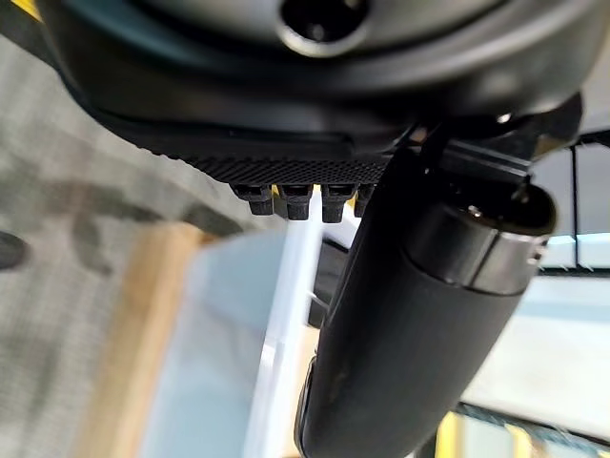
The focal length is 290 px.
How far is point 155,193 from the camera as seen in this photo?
2.214ft

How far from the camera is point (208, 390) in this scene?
0.418 metres

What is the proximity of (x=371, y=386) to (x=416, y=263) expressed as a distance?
4.2cm

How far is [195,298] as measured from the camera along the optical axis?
0.530m

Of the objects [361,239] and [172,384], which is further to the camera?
[172,384]

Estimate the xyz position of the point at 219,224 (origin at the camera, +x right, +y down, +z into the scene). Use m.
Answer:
(-0.280, -0.043, 0.812)

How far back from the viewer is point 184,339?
50.9 centimetres

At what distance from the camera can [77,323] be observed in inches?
22.03

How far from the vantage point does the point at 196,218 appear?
75.8 centimetres

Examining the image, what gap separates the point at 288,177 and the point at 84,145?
680mm

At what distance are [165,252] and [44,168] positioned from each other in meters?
0.253

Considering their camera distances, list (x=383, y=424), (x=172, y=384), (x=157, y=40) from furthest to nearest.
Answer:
(x=172, y=384) > (x=383, y=424) > (x=157, y=40)

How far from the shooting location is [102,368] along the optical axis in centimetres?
57.1

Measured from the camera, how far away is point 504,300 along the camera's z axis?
0.064 m

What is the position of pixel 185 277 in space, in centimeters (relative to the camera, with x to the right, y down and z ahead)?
(-26.6, 7.4, 57.4)

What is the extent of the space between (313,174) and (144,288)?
62.2 cm

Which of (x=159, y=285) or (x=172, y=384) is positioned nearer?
(x=172, y=384)

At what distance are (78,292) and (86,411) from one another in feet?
0.765

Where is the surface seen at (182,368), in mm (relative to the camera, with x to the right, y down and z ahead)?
(-228, 215, 483)

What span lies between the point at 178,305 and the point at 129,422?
200 millimetres

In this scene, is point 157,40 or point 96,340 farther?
point 96,340

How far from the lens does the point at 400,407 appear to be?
0.084 metres

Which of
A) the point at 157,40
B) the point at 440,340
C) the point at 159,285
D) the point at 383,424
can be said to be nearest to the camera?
the point at 157,40
